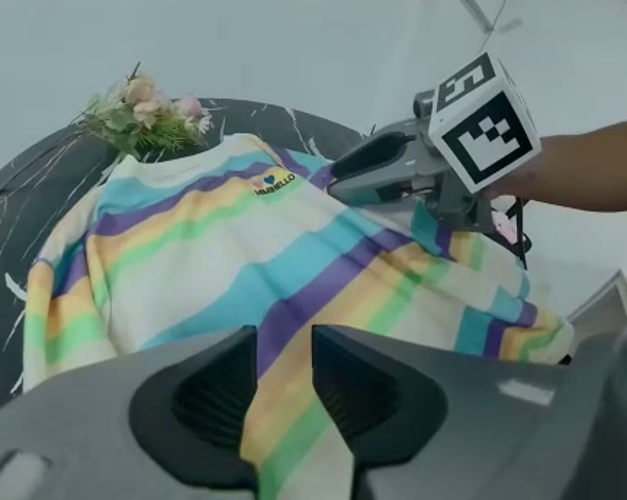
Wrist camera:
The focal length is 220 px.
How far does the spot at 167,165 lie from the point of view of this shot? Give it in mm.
217 millimeters.
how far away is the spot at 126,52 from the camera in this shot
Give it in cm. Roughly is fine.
34 centimeters.
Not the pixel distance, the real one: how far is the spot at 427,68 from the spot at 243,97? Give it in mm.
1071 millimeters.
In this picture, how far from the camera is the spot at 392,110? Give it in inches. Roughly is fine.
44 inches.
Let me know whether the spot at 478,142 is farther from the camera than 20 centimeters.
No.
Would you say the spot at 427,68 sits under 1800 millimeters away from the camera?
Yes.
